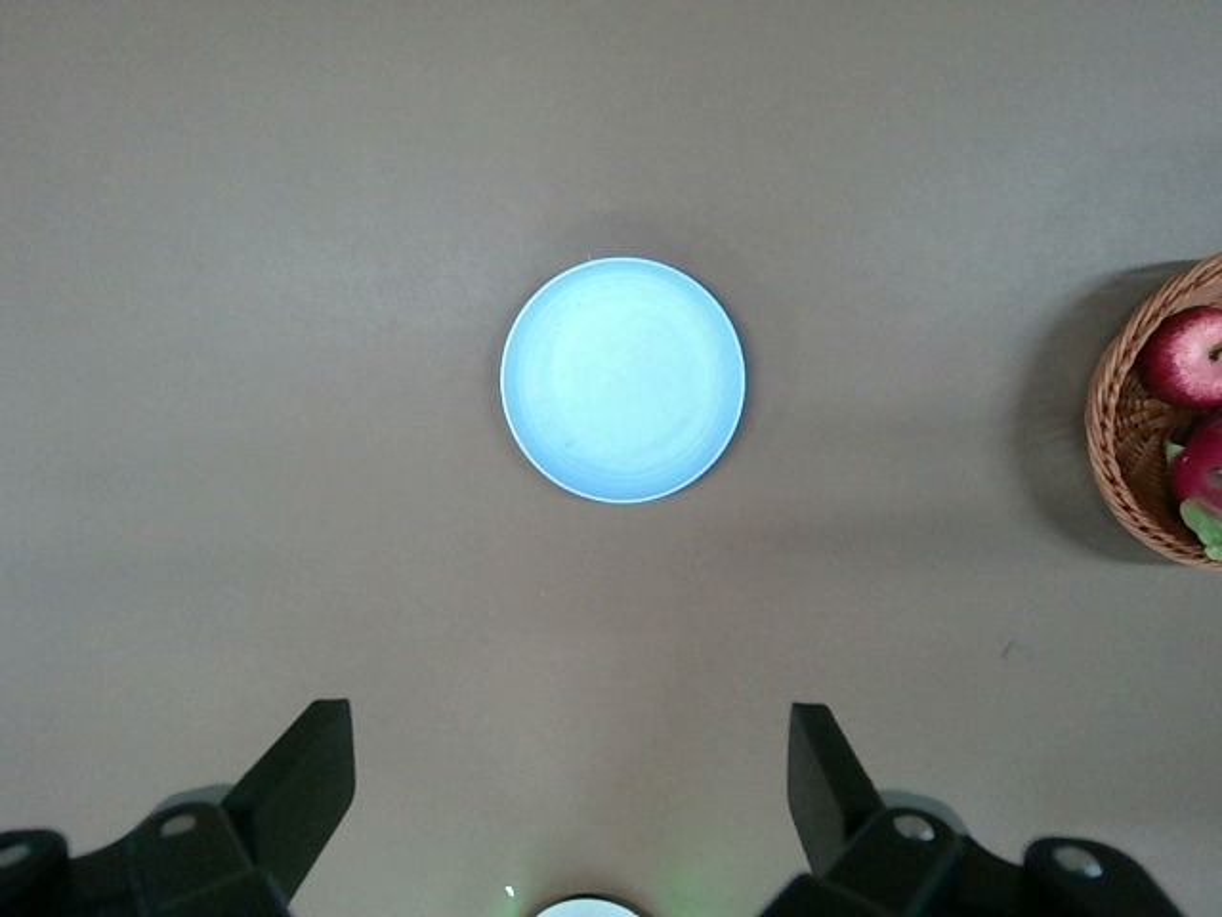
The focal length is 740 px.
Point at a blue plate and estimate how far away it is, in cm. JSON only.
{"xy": [623, 379], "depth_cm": 62.0}
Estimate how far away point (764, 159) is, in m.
0.588
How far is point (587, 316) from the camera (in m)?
0.612
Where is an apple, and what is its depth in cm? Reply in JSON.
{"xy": [1184, 358], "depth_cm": 51.7}
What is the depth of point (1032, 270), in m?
0.591
